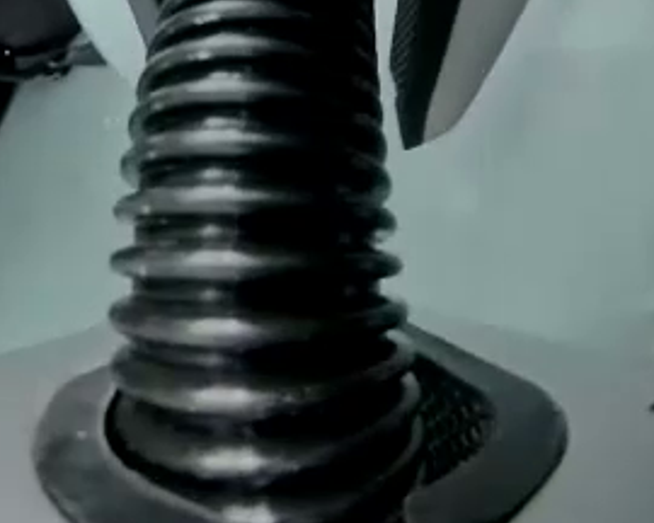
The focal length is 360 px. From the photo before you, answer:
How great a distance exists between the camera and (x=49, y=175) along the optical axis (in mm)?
475

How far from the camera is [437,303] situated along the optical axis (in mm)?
367

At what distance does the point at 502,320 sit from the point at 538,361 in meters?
0.057

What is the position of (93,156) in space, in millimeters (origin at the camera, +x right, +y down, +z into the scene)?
(-335, -131, 449)

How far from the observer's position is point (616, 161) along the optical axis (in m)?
0.308

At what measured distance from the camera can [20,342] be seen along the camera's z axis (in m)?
0.528

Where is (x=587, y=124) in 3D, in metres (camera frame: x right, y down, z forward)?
(0.262, -0.115, 0.309)

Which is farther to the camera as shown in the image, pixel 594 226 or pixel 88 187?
pixel 88 187

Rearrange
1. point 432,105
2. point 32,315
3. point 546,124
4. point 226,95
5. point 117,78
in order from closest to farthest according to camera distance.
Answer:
point 226,95, point 432,105, point 546,124, point 117,78, point 32,315

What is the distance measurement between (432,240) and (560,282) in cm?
13.1

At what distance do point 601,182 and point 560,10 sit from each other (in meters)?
0.186

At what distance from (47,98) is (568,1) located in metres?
0.762

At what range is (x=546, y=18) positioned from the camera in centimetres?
29.8

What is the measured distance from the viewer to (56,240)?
18.93 inches

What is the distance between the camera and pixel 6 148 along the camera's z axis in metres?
0.500

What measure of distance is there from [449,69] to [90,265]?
0.533m

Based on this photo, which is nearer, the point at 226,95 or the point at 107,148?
the point at 226,95

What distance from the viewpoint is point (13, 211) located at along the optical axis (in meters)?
0.505

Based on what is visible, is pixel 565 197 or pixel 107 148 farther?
pixel 107 148

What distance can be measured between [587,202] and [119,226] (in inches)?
21.22

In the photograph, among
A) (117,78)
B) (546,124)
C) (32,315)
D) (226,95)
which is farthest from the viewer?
(32,315)

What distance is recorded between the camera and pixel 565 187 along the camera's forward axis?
32.4cm

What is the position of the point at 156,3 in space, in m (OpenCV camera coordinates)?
(-0.037, -0.053, 0.059)
